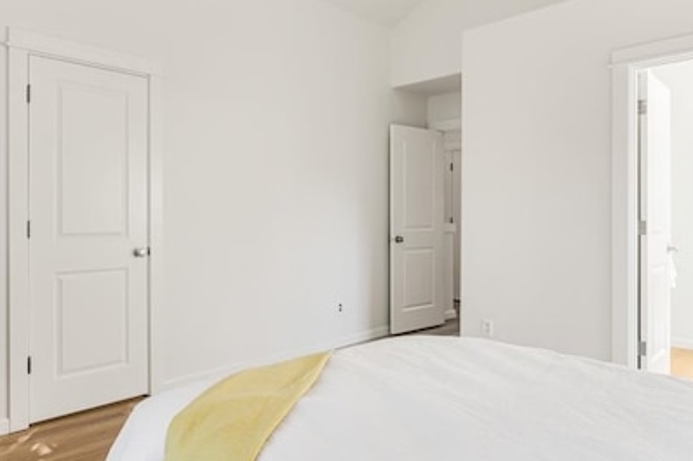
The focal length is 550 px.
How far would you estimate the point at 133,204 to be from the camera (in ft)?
10.9

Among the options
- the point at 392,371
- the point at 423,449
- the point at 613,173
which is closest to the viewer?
the point at 423,449

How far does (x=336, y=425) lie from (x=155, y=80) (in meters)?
2.84

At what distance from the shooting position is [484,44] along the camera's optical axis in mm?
3981

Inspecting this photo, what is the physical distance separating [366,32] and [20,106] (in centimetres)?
318

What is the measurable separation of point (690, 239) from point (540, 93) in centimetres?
219

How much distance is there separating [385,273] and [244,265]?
1684 mm

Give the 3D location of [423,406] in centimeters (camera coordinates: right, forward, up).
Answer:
(19, 142, -44)

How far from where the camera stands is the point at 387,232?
531cm

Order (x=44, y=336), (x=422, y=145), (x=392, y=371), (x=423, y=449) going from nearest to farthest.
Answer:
(x=423, y=449), (x=392, y=371), (x=44, y=336), (x=422, y=145)

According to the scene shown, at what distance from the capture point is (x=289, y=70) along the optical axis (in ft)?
14.3

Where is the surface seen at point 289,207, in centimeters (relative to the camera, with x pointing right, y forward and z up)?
(-46, 437, 18)

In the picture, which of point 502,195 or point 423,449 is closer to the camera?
point 423,449

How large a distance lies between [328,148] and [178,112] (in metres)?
1.47

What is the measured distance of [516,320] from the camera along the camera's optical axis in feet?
12.5

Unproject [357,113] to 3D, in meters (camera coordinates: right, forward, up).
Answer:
(0.08, 4.99, 1.04)

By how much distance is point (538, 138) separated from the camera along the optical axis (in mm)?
3747

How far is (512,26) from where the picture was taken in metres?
3.84

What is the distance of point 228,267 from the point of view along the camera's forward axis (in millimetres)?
3919

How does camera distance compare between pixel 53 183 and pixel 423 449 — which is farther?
pixel 53 183

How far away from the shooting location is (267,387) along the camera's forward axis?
4.94 feet

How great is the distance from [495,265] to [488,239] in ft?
0.61

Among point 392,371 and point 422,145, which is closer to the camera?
point 392,371
